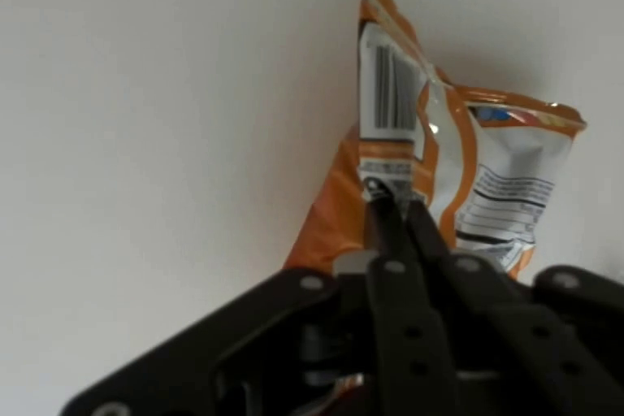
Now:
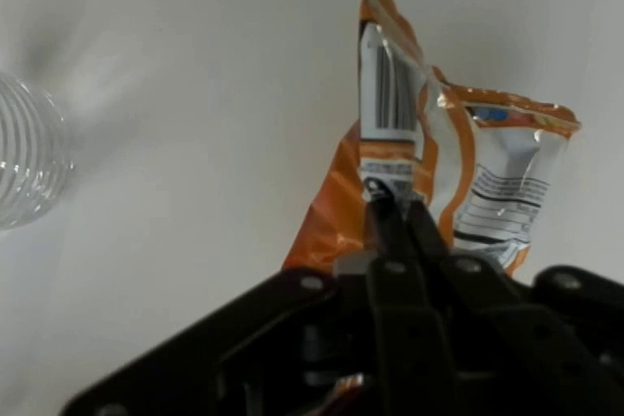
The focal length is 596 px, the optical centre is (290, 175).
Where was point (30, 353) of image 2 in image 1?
out of view
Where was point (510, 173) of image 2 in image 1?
moved
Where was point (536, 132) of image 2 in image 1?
moved
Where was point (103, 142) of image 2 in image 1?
out of view
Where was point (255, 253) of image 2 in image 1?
out of view
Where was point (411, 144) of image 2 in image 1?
moved
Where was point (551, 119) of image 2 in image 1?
moved
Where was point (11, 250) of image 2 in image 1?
out of view
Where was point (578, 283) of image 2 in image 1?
on the gripper
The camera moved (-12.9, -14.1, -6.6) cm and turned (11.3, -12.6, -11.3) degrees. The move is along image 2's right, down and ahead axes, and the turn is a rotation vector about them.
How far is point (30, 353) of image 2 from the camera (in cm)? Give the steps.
Same point in image 1: out of view, so can't triangulate
Depth: about 26.5 cm
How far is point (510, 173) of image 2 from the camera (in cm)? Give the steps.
Same point in image 1: it moved, so can't triangulate
Depth: about 19.7 cm
